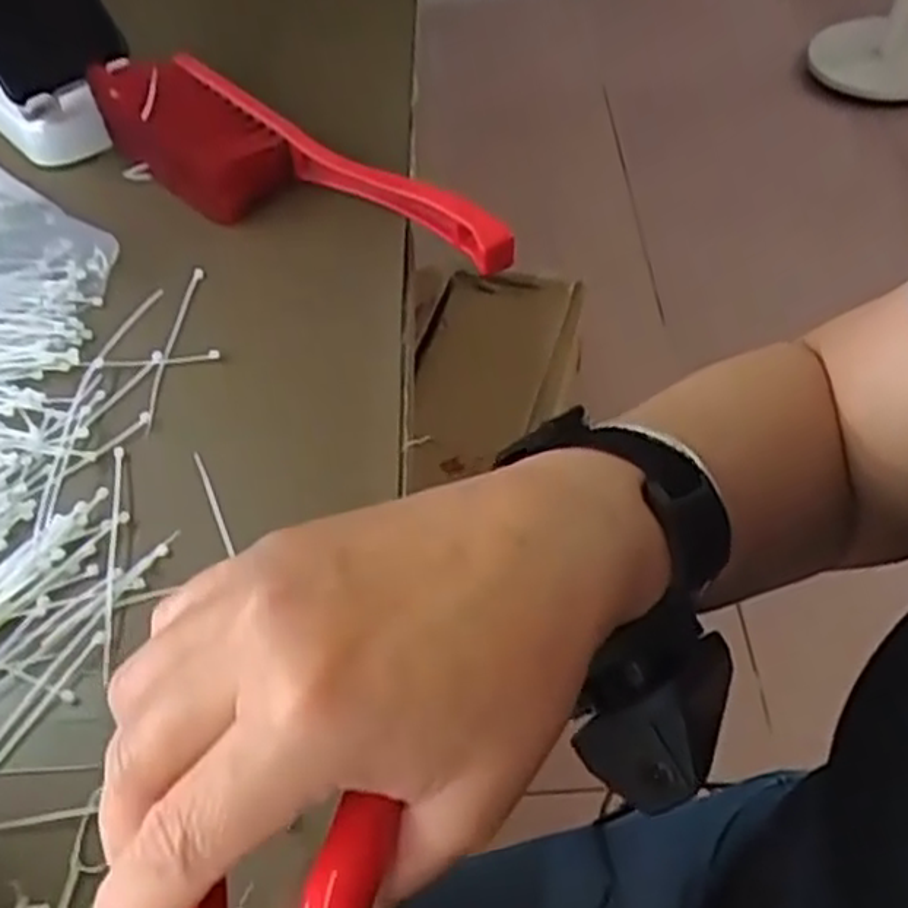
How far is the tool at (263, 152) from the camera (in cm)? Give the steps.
Edge pixels: (89, 68), (490, 274)
Actual span parallel to the image plane ≈ 25.9 cm
Apparent span = √((490 - 89)² + (274 - 68)²) = 451 px
Focal length ≈ 950 px
Depth = focal length · actual span / apparent span = 950 · 25.9 / 451 = 54.6 cm
